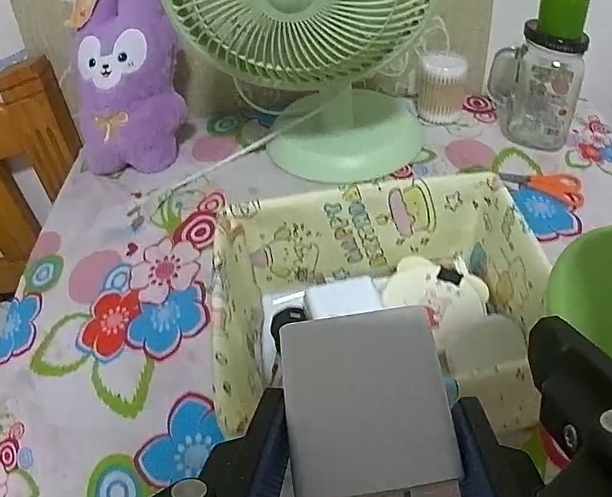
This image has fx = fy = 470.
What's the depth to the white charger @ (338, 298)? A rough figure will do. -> 29 cm
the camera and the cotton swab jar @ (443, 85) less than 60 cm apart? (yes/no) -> Yes
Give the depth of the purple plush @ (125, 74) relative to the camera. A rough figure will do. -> 46 cm
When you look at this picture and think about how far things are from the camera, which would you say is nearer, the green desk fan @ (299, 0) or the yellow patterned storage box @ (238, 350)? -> The yellow patterned storage box
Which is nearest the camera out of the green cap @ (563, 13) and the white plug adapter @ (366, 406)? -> The white plug adapter
